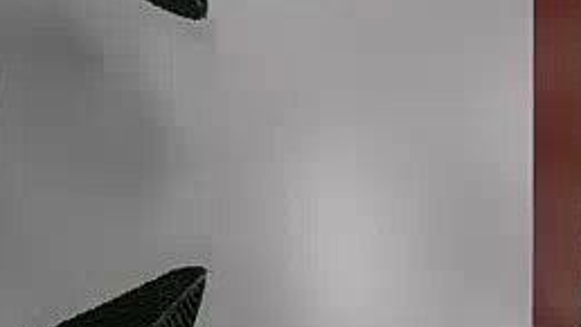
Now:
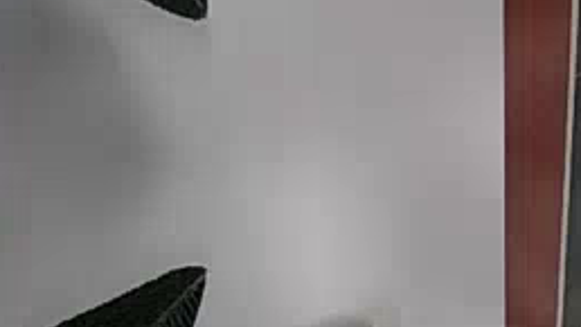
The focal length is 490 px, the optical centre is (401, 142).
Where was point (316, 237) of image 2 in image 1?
[350, 223]
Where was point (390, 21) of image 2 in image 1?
[422, 17]
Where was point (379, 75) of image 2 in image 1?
[411, 69]
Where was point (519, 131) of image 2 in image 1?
[546, 129]
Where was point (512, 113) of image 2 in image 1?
[540, 111]
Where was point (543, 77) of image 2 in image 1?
[572, 75]
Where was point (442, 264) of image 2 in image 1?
[470, 254]
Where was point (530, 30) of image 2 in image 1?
[559, 27]
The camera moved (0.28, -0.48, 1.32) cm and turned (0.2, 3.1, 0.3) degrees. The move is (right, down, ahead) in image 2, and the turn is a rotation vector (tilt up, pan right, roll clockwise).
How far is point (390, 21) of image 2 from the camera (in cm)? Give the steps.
Match in image 1: (422, 17)
Lens distortion: small
Without the rotation = (422, 17) rotated by (-0.2, -3.1, -0.3) degrees = (395, 19)
Shift in x = 395 - 390 = 5 px, too small to triangulate
Depth by eye ≈ 30.5 cm
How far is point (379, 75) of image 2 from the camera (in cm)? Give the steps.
Match in image 1: (411, 69)
Lens distortion: small
Without the rotation = (411, 69) rotated by (-0.2, -3.1, -0.3) degrees = (384, 71)
Shift in x = 384 - 379 = 5 px, too small to triangulate
Depth by eye ≈ 30.5 cm
